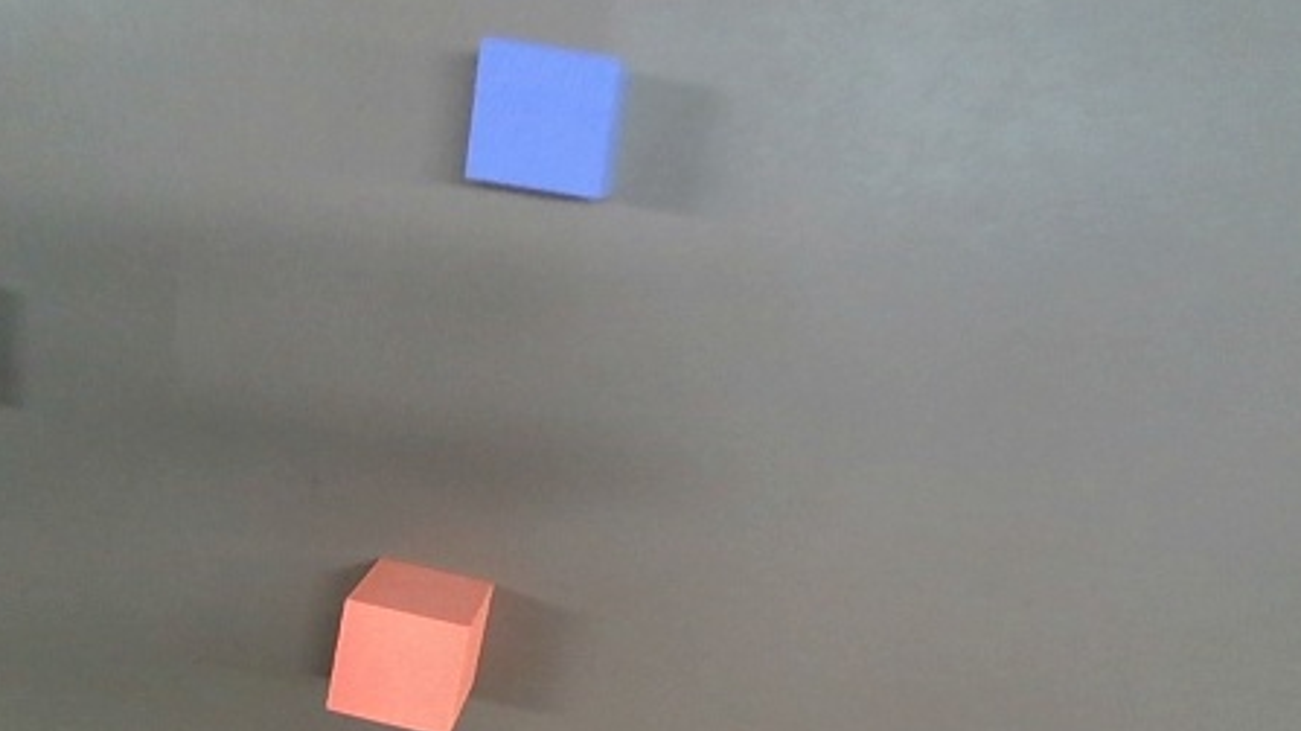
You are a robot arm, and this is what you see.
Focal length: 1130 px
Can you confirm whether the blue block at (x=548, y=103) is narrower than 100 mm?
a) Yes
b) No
a
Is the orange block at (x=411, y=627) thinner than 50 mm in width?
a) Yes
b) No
b
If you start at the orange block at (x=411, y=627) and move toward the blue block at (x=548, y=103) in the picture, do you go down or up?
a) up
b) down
a
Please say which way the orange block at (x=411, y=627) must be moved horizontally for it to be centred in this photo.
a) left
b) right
b
